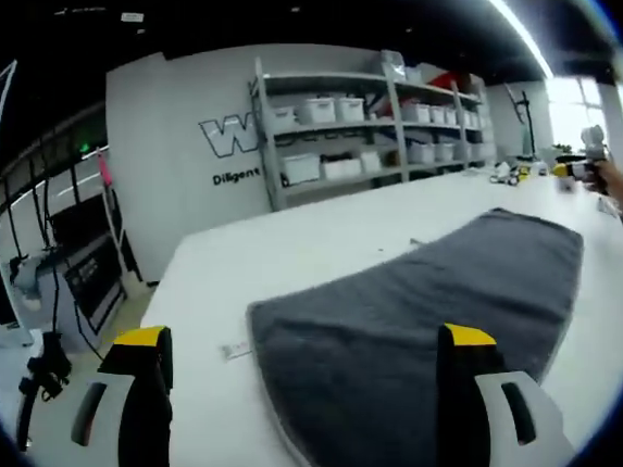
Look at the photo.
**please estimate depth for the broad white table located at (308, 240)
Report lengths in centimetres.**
Approx. 58.3cm.

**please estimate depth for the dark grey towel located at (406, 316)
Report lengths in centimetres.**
Approx. 25.5cm.

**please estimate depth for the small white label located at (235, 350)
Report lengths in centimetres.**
Approx. 24.7cm.

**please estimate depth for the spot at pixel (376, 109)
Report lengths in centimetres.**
Approx. 287.3cm.

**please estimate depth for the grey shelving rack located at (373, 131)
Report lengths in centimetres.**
Approx. 296.3cm.

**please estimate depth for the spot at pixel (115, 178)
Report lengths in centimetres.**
Approx. 171.5cm.

